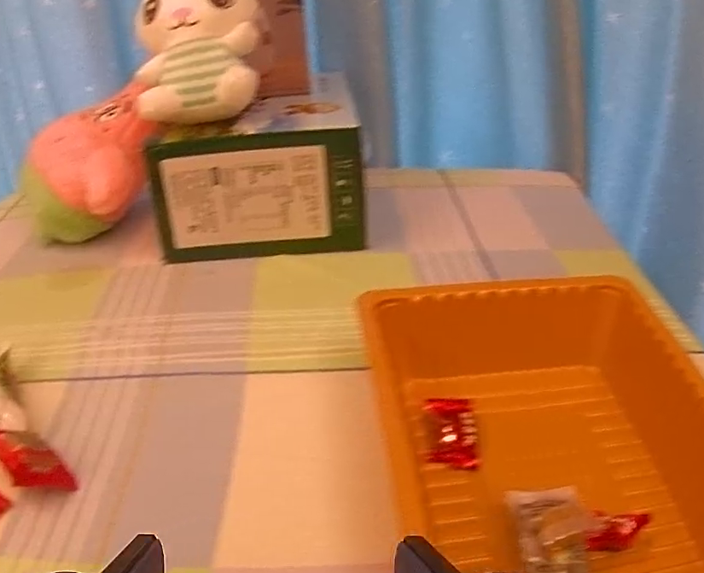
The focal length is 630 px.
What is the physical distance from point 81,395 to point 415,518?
11.75 inches

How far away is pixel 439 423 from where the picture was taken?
0.406m

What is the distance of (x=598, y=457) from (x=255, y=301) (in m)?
0.317

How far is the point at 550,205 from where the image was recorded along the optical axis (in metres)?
0.731

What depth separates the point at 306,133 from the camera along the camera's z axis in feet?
1.881

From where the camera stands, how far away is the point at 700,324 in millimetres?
888

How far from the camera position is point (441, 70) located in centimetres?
88.6

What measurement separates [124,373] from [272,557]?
215 mm

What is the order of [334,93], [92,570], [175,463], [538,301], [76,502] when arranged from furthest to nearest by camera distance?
[334,93]
[538,301]
[175,463]
[76,502]
[92,570]

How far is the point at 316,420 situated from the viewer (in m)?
0.435

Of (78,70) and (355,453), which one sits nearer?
(355,453)

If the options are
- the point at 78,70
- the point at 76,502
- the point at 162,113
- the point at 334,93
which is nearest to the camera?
the point at 76,502

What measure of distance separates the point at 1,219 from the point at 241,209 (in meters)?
0.401

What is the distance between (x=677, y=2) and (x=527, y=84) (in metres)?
0.252

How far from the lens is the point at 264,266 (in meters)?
0.613

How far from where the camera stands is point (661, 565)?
12.58 inches

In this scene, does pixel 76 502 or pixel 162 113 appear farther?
pixel 162 113

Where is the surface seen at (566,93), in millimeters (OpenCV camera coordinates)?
(274, -252, 765)

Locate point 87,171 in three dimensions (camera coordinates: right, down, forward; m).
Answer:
(-0.272, -0.129, 0.628)

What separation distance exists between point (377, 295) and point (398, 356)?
0.047 meters

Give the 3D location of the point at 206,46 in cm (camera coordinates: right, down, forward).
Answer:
(-12.9, -23.0, 56.6)

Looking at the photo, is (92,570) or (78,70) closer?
(92,570)

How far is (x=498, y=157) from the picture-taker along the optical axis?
91.0 cm
